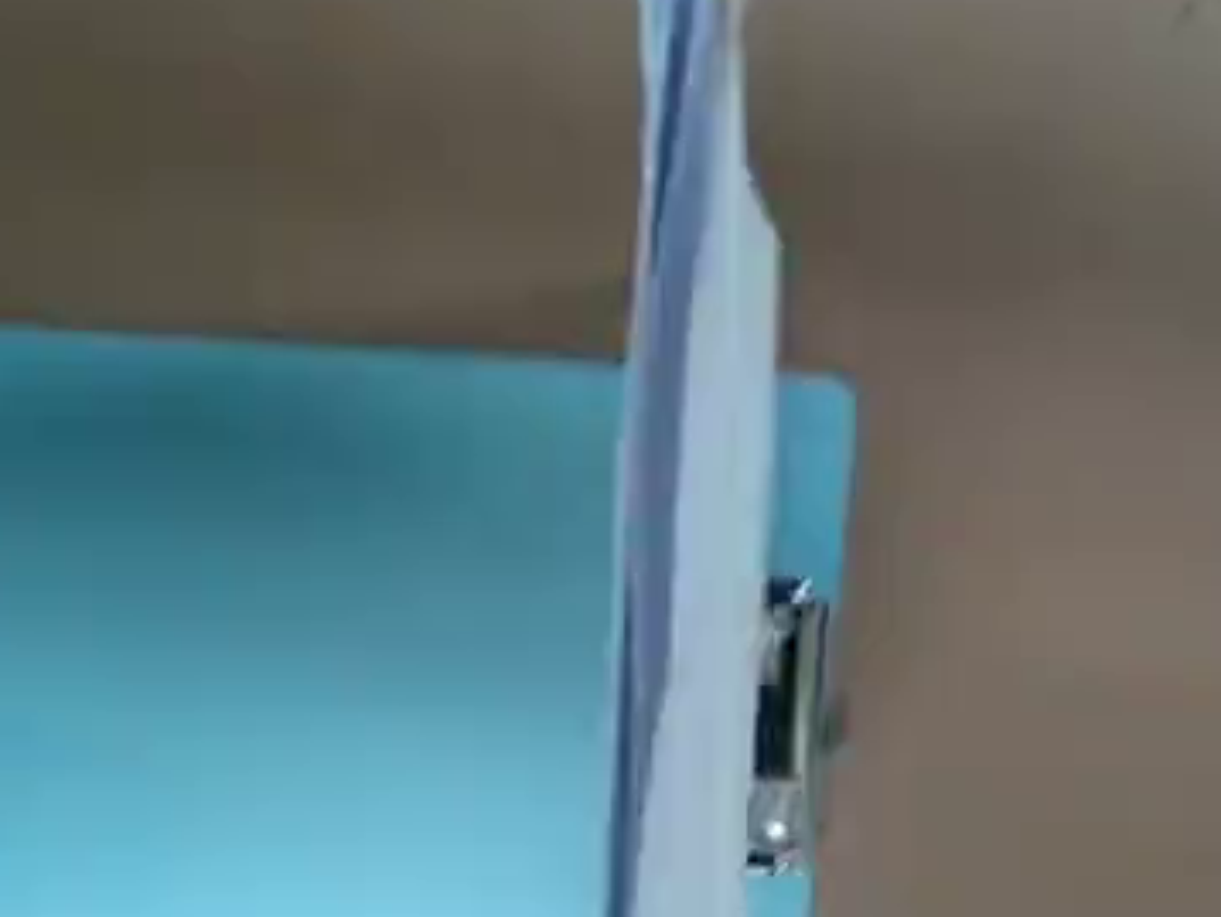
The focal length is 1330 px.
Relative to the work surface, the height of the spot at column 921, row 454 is 0 cm.
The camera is 39 cm above the work surface.
